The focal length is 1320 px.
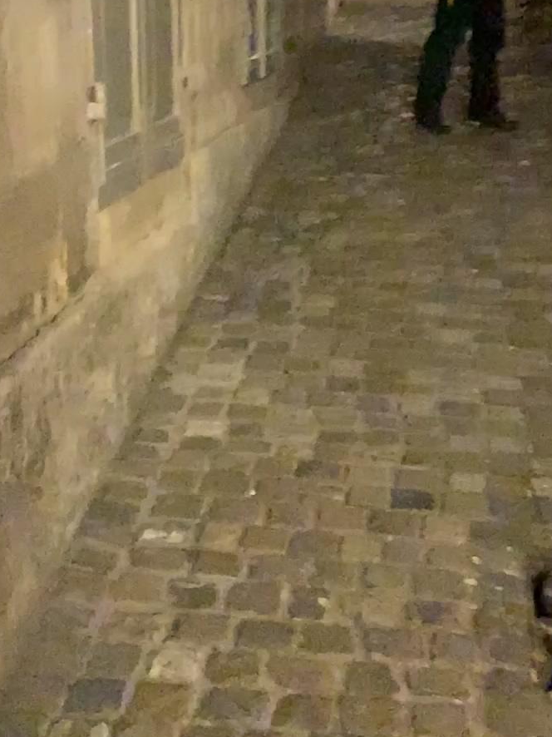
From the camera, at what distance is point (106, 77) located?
2860 millimetres

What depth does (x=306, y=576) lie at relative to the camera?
252 centimetres

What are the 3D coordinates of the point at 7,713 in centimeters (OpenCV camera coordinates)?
(-41, 53, 210)

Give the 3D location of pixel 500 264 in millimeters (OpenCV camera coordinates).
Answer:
(757, -351, 4437)

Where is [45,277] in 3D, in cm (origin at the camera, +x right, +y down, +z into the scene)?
(-43, -17, 248)

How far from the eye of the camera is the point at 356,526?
2.71m

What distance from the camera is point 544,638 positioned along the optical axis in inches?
92.4

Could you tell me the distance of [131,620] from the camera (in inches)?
92.5

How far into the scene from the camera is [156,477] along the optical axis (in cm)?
289

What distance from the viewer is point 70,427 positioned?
2.65 meters

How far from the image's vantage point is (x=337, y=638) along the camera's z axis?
2.32m

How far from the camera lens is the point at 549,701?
2.17m
